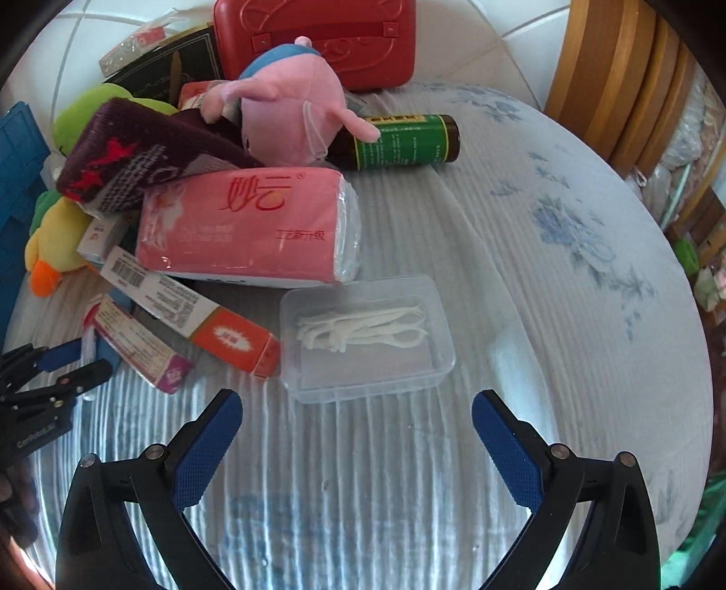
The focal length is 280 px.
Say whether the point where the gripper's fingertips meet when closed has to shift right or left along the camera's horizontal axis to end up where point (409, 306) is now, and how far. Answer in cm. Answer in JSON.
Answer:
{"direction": "right", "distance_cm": 3.2}

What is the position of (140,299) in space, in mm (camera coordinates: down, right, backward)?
(-6, -130, -130)

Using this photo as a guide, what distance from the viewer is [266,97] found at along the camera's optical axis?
134 millimetres

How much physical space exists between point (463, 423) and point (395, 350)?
6.1cm

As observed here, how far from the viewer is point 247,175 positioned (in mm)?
114

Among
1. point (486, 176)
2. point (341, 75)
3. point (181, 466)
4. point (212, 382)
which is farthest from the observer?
point (341, 75)

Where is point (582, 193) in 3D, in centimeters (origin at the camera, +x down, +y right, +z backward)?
(-15.4, 29.8, -25.6)

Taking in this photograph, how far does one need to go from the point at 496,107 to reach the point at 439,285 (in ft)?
1.48

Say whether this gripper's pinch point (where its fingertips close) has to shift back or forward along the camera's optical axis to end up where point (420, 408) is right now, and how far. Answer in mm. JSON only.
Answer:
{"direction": "forward", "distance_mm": 24}

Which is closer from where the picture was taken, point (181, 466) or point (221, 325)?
point (181, 466)

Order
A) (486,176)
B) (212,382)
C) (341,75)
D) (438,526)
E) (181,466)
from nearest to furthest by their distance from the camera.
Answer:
(181,466), (438,526), (212,382), (486,176), (341,75)

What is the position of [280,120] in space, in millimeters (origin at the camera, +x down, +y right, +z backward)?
(-124, -51, -147)

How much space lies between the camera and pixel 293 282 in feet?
0.42

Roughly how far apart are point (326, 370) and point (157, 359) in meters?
0.12

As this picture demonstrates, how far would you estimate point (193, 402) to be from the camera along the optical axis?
0.16m

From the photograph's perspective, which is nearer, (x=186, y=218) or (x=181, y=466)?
(x=181, y=466)

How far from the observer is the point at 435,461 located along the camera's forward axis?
13.8 cm

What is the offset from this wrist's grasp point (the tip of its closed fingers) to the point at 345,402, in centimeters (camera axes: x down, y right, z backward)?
(1.8, -0.9, -2.8)

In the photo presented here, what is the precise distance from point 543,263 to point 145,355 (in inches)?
12.53

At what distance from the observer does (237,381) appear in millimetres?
164

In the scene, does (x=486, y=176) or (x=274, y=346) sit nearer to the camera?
(x=274, y=346)

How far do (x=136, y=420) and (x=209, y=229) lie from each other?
155 millimetres

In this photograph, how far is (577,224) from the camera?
226 mm

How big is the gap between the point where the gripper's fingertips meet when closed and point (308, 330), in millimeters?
55

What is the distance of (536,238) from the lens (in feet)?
0.70

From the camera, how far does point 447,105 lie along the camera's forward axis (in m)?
0.36

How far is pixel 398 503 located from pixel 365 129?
239 mm
